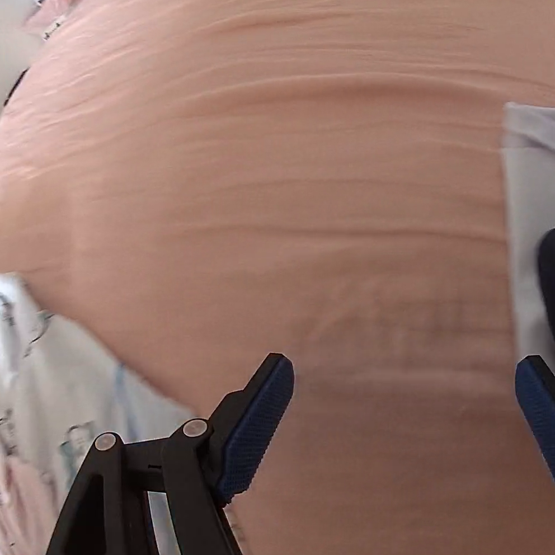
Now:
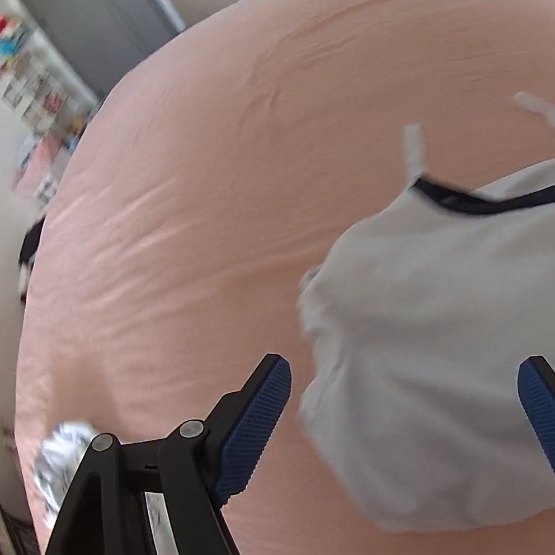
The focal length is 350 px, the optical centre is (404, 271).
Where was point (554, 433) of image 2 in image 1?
on the gripper
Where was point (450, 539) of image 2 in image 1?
out of view
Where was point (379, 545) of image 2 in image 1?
out of view
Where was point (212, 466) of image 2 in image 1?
on the gripper
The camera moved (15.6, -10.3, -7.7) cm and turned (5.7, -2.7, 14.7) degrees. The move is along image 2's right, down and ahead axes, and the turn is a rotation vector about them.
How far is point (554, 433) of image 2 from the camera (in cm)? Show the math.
In image 1: it moves with the camera, so can't triangulate
Depth: about 8.5 cm
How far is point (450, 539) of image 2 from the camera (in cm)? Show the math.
In image 1: out of view, so can't triangulate
Depth: about 19.2 cm
